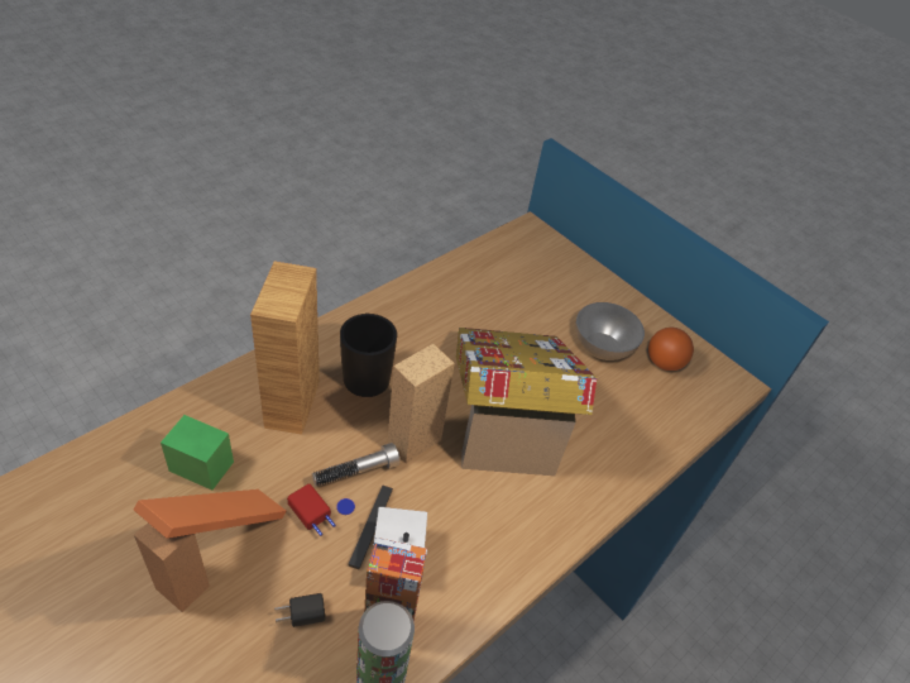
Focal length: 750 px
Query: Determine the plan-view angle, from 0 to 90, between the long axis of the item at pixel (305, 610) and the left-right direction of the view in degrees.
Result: 13 deg.
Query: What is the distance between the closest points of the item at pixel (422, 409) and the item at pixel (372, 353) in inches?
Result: 3 inches.
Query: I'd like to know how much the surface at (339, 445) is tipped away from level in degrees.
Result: 0 deg.
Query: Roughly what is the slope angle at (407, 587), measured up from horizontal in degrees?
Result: 90 deg.
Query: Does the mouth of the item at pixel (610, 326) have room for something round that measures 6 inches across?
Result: No.
